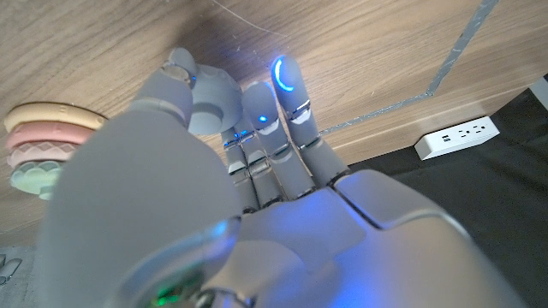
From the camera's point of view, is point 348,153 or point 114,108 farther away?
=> point 348,153
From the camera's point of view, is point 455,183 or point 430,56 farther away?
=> point 455,183
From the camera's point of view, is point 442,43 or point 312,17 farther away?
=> point 442,43
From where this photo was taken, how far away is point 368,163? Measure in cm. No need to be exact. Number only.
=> 57
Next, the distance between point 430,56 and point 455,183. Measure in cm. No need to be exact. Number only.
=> 40
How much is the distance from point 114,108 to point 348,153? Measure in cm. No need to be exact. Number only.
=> 47
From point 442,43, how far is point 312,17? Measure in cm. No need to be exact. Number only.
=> 18
